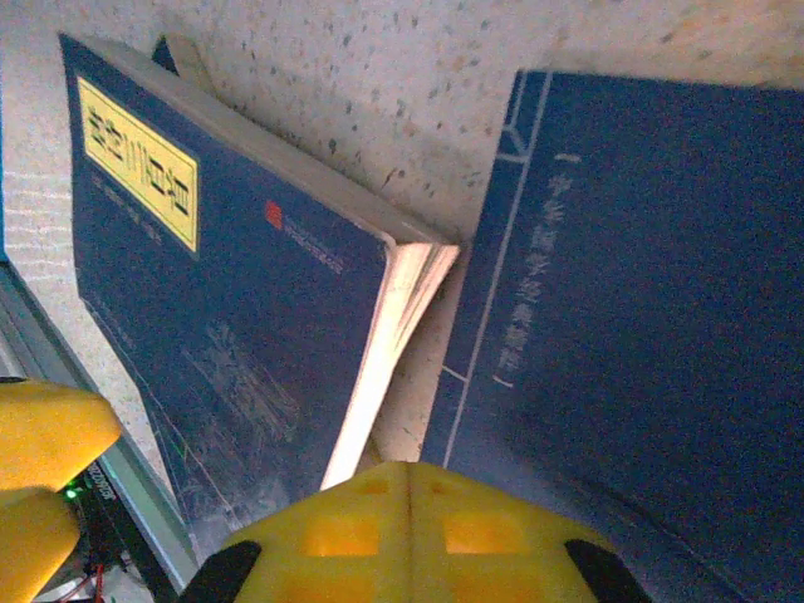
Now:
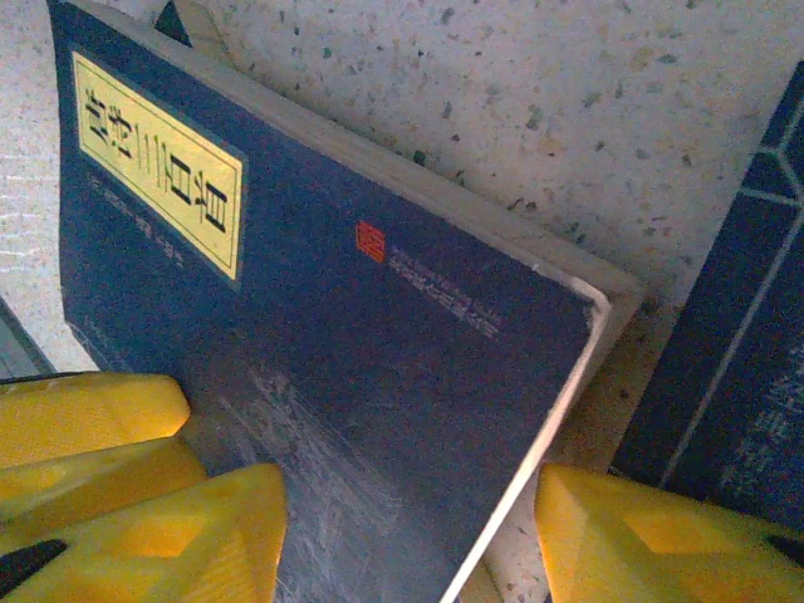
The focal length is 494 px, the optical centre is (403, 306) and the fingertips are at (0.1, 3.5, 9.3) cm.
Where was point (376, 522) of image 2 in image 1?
[284, 431]
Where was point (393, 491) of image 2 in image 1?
[294, 404]
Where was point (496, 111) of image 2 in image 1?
[378, 106]
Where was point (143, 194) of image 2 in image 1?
[132, 188]
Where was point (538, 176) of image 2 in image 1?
[405, 151]
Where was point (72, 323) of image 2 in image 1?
[83, 297]
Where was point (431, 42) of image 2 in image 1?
[337, 59]
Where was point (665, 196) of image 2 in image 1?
[477, 157]
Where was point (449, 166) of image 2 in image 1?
[350, 149]
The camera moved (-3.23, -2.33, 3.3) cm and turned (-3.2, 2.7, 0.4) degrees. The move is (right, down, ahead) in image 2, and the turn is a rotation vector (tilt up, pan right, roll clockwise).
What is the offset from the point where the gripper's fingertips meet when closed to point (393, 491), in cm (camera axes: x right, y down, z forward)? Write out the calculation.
In image 1: (294, 404)
Lens distortion: small
With the camera's turn undone = (294, 404) rotated by (3.2, -2.7, -0.4) degrees = (271, 377)
Shift in x = 271 - 393 = -122 px
Pixels from centre = 271 - 403 = -132 px
Depth = (focal length · move right - pixels from centre · move ahead) / shift = (494 · (-3.23) - (-132) · 3.3) / (-122) = (-1595.62 - (-435.6)) / (-122) = -1160.02 / (-122) = 9.5 cm
Right of the camera = (x - centre x) · depth / focal length = (393 - 403) · 9.5 / 494 = -0.2 cm
Down from the camera = (y - centre y) · depth / focal length = (491 - 306) · 9.5 / 494 = 3.6 cm
Offset = (right, down, depth) - fingertips = (-0.2, 3.6, 9.5) - (0.1, 3.5, 9.3) = (-0.3, 0.1, 0.2) cm
Would closing now pinch that exact spot? yes
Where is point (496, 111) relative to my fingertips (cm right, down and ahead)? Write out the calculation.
In image 1: (378, 106)
Lens distortion: small
With the camera's turn undone = (378, 106) rotated by (3.2, -2.7, -0.4) degrees = (352, 73)
Shift in x = 352 - 496 = -144 px
Pixels from centre = 352 - 403 = -51 px
Depth = (focal length · move right - pixels from centre · move ahead) / shift = (494 · (-3.23) - (-51) · 3.3) / (-144) = (-1595.62 - (-168.3)) / (-144) = -1427.32 / (-144) = 9.9 cm
Right of the camera = (x - centre x) · depth / focal length = (496 - 403) · 9.9 / 494 = 1.9 cm
Down from the camera = (y - centre y) · depth / focal length = (111 - 306) · 9.9 / 494 = -3.9 cm
Offset = (right, down, depth) - fingertips = (1.9, -3.9, 9.9) - (0.1, 3.5, 9.3) = (1.8, -7.4, 0.6) cm
Would closing now pinch that exact spot? no
